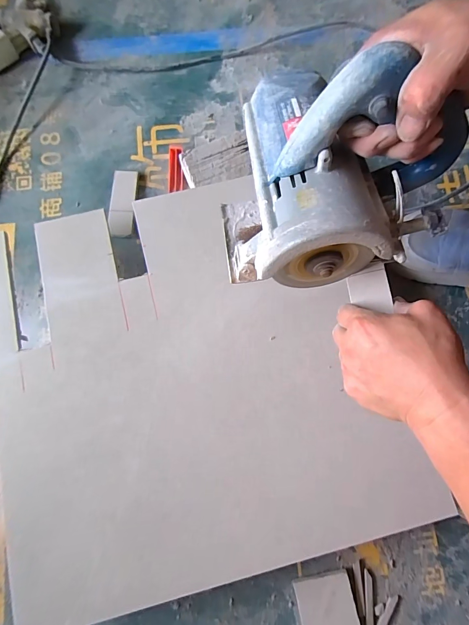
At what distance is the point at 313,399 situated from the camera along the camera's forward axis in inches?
15.84

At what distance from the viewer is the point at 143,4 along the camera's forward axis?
2.069ft

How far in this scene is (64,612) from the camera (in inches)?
14.00

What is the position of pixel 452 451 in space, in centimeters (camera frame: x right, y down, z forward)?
(15.0, 9.6, 21.1)

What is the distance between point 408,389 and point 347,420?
17.1 centimetres

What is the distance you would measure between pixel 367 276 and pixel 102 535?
412mm

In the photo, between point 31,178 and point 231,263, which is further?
point 31,178

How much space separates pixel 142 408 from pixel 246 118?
347 millimetres

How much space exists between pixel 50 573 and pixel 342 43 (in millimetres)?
904

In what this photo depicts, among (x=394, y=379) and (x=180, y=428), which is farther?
(x=180, y=428)

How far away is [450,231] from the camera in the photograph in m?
0.439

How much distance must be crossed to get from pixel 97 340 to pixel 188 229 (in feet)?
0.631

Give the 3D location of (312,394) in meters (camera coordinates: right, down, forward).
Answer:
(0.100, 0.105, 0.404)

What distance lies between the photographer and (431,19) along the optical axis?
198 mm

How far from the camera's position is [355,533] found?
1.163 ft

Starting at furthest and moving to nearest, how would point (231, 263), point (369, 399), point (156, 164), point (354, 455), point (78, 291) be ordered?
point (156, 164)
point (78, 291)
point (354, 455)
point (231, 263)
point (369, 399)

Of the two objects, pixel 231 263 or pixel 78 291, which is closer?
pixel 231 263

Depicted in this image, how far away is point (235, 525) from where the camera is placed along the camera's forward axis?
1.194ft

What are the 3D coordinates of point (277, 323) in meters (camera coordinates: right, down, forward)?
(0.059, 0.016, 0.427)

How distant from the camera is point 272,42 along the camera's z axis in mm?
592

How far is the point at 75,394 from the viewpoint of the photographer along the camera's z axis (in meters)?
0.420

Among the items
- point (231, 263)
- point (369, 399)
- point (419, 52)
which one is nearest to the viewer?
point (419, 52)

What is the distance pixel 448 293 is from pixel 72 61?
730 millimetres
